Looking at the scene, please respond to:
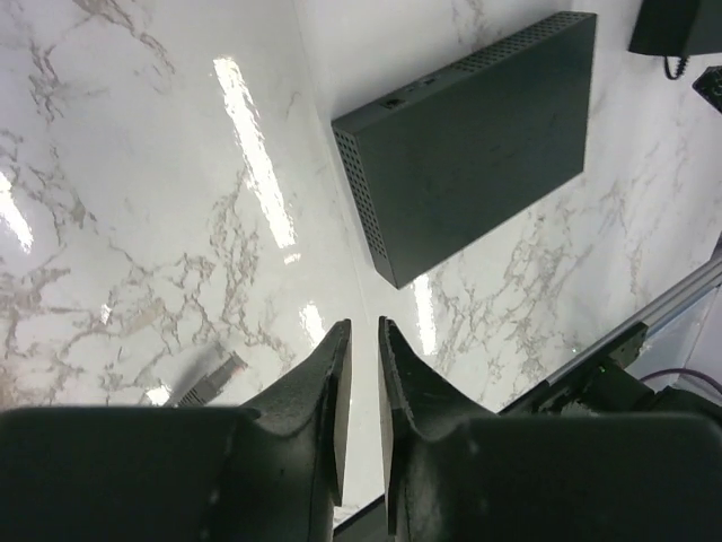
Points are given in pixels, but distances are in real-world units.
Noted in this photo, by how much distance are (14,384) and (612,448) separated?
242 mm

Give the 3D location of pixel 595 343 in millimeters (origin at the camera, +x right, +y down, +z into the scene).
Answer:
(272, 85, 526)

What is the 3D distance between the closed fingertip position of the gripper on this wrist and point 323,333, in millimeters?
134

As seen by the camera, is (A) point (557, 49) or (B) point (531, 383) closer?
(A) point (557, 49)

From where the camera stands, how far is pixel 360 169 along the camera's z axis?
21.3 cm

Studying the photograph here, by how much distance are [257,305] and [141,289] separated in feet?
0.20

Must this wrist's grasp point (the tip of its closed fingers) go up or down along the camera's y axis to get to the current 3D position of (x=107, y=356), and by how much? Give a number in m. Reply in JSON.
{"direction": "down", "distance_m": 0.021}

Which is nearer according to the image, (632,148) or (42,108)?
(42,108)

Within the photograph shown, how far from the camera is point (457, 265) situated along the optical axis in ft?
1.04

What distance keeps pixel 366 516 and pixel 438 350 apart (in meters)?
0.19

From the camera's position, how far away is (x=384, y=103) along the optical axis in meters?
0.21

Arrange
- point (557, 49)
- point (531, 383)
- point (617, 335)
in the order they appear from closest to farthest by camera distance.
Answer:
point (557, 49), point (531, 383), point (617, 335)

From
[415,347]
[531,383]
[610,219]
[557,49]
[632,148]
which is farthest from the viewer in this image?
[531,383]

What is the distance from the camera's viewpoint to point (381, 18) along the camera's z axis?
20.3cm

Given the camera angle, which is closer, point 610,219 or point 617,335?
point 610,219

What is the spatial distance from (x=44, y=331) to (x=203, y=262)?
72 mm

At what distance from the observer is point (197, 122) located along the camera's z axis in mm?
183

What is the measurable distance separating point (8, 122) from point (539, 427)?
192 millimetres

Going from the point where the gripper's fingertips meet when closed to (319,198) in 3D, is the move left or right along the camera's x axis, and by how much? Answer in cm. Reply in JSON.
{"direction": "left", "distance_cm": 2.3}

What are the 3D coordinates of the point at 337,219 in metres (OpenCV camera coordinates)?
(-0.016, -0.029, 0.244)

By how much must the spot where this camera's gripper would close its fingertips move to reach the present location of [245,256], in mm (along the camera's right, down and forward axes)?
(-61, -27, 76)

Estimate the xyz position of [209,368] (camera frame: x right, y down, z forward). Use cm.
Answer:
(-8.8, 5.3, 24.5)

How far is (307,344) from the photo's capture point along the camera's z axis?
0.910 feet

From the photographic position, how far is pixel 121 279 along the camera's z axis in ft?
0.65

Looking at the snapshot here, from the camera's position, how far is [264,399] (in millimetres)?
83

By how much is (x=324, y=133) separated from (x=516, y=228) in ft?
0.60

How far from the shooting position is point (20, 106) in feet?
0.50
